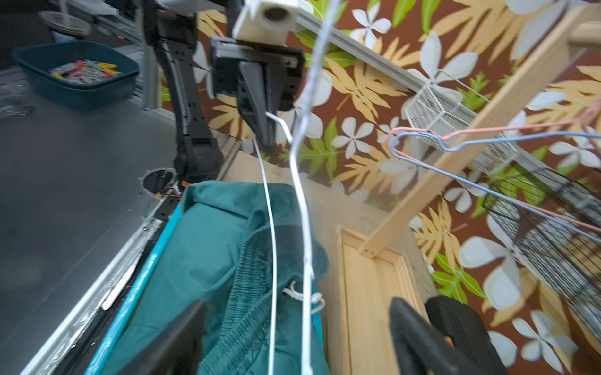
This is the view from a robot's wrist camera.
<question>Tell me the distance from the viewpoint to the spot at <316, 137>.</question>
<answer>76 cm.</answer>
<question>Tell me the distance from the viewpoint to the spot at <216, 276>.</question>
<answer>26 cm.</answer>
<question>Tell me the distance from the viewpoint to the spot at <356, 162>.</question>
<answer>82 cm.</answer>
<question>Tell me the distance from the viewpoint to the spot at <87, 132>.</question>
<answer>52 cm.</answer>
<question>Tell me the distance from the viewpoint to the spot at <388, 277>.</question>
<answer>61 cm.</answer>
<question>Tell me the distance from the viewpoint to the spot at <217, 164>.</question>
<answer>47 cm.</answer>
